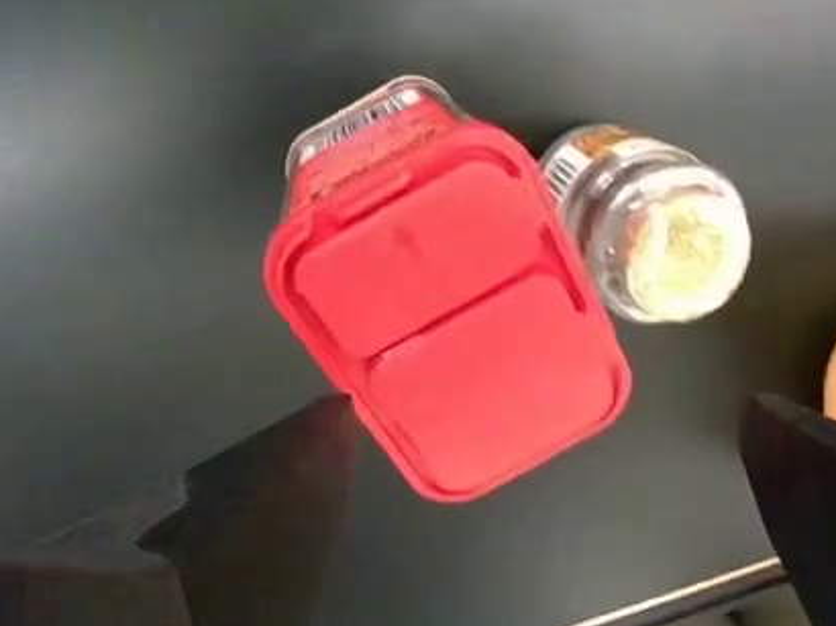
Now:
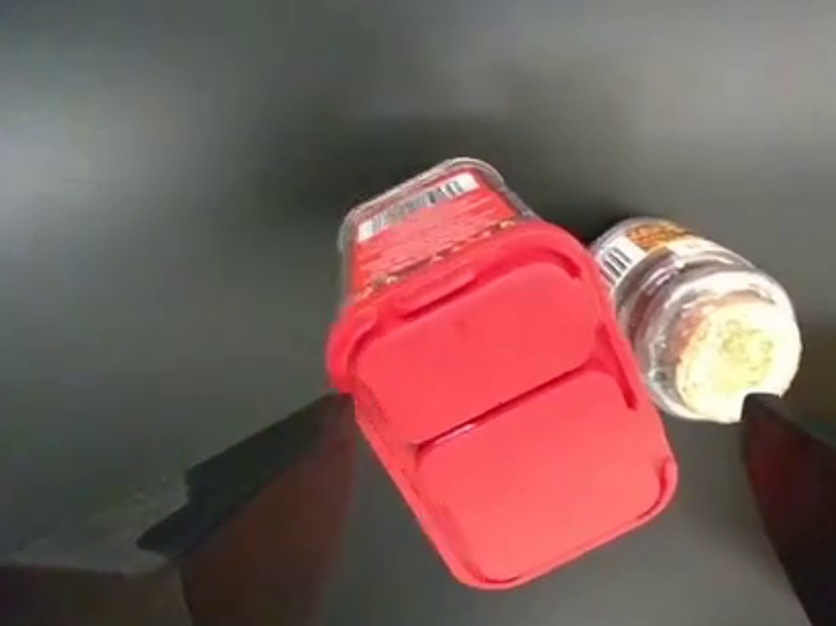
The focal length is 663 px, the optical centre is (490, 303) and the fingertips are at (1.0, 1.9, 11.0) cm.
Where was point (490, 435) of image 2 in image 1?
[439, 347]
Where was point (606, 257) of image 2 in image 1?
[554, 169]
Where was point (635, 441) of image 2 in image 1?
[586, 347]
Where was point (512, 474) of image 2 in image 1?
[465, 384]
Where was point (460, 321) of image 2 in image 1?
[397, 227]
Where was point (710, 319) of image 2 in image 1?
[655, 216]
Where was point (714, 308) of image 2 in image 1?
[659, 206]
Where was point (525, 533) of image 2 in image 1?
[482, 443]
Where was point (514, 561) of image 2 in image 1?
[474, 472]
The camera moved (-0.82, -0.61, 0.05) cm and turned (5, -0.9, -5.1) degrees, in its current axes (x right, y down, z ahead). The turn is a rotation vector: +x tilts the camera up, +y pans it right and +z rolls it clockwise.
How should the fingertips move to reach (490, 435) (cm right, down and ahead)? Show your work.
In image 1: (439, 347)
Lens distortion: small
With the camera's turn undone = (439, 347) rotated by (-5, 0.9, 5.1) degrees = (443, 401)
Parallax in x = 443 - 490 = -47 px
Pixels from centre = 443 - 490 = -47 px
Depth = (focal length * move right - pixels from centre * move ahead) / parallax = (663 * (-0.82) - (-47) * 0.05) / (-47) = (-543.66 - (-2.35)) / (-47) = -541.31 / (-47) = 11.5 cm
Right of the camera = (x - centre x) * depth / focal length = (490 - 490) * 11.5 / 663 = 0.0 cm
Down from the camera = (y - centre y) * depth / focal length = (435 - 303) * 11.5 / 663 = 2.3 cm
From the fingertips = (right, down, depth) - fingertips = (0.0, 2.3, 11.5) - (1.0, 1.9, 11.0) = (-1.0, 0.4, 0.5) cm
Between the fingers? yes
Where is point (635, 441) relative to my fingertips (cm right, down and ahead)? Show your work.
In image 1: (586, 347)
Lens distortion: small
With the camera's turn undone = (586, 347) rotated by (-5, 0.9, 5.1) degrees = (591, 415)
Parallax in x = 591 - 635 = -44 px
Pixels from centre = 591 - 490 = 101 px
Depth = (focal length * move right - pixels from centre * move ahead) / parallax = (663 * (-0.82) - 101 * 0.05) / (-44) = (-543.66 - 5.05) / (-44) = -548.71 / (-44) = 12.5 cm
Right of the camera = (x - centre x) * depth / focal length = (635 - 490) * 12.5 / 663 = 2.7 cm
Down from the camera = (y - centre y) * depth / focal length = (441 - 303) * 12.5 / 663 = 2.6 cm
From the fingertips = (right, down, depth) - fingertips = (2.7, 2.6, 12.5) - (1.0, 1.9, 11.0) = (1.7, 0.7, 1.5) cm
Between the fingers? maybe
